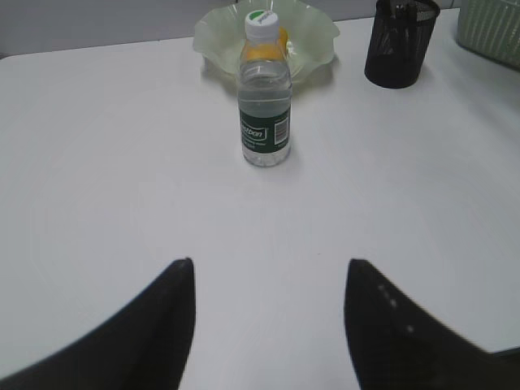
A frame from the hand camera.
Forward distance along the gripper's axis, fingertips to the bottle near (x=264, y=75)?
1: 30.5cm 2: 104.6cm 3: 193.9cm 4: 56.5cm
1: 30.5cm

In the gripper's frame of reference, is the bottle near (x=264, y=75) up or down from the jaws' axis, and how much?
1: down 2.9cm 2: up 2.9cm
2: up 2.9cm

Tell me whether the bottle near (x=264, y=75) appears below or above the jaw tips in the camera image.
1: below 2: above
2: above

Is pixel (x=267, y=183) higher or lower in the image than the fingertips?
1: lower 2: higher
2: higher

